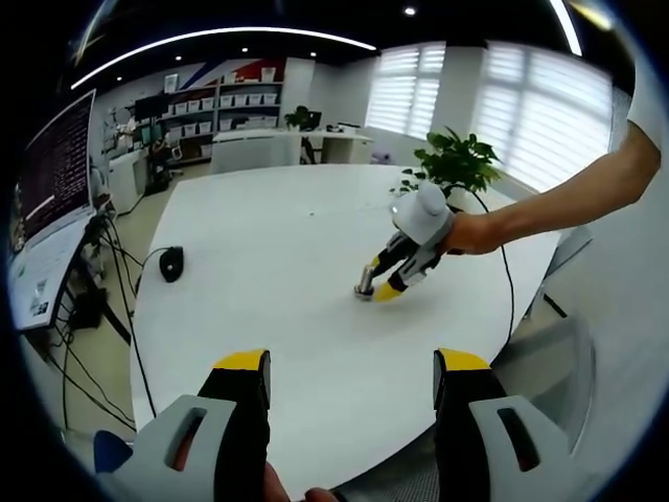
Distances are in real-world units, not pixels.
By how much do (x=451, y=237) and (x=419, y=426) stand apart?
10.43 inches

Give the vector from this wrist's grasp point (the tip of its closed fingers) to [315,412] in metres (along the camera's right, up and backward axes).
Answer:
(-0.043, -0.137, -0.110)

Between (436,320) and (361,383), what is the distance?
19.2cm

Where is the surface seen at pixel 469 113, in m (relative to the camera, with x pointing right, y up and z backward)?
(1.534, 1.778, -2.022)

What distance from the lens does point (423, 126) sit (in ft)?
8.88

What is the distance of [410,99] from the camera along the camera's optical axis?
275.0 cm

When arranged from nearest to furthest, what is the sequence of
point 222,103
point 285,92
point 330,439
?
point 330,439
point 222,103
point 285,92

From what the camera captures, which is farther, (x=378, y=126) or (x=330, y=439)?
(x=378, y=126)

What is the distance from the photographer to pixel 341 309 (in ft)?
1.24

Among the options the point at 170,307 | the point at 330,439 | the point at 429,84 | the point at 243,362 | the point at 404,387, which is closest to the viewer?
the point at 243,362

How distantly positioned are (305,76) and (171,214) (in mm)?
4734

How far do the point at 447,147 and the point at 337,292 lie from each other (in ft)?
2.82

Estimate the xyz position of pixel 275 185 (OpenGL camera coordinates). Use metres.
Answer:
(-0.285, 0.283, -0.825)

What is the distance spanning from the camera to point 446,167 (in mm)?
847

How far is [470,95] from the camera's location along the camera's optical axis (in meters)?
1.90

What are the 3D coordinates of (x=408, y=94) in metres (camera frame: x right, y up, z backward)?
(0.981, 2.573, -2.747)

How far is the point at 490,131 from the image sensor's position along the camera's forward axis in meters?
1.89

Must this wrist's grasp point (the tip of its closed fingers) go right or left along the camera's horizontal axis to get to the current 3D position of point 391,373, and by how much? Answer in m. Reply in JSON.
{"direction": "right", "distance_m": 0.062}

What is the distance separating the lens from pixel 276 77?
3.24 metres

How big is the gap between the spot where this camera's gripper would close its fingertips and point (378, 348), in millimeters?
226

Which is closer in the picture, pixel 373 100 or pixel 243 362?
pixel 243 362

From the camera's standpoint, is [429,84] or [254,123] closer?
[429,84]

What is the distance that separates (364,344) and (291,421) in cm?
16.2

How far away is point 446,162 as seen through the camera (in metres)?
0.84

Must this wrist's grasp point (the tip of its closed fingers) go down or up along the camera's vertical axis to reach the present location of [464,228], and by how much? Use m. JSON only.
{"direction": "up", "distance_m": 0.098}

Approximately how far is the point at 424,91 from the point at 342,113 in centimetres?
230.3

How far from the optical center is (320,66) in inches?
147.63
